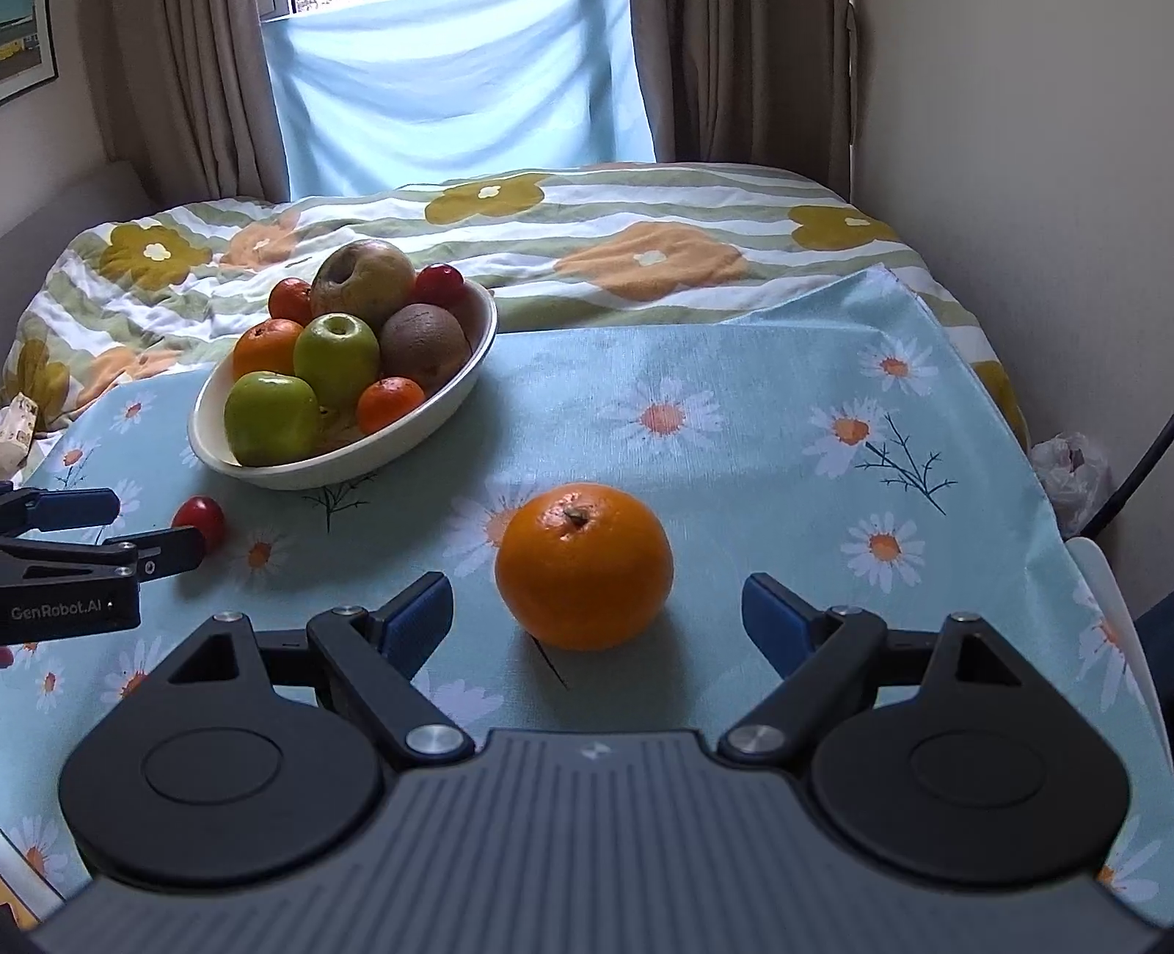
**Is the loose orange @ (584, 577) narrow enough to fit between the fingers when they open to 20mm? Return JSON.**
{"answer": false}

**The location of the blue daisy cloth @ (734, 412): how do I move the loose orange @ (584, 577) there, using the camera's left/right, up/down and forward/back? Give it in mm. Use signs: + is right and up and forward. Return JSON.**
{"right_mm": 75, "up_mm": 58, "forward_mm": 109}

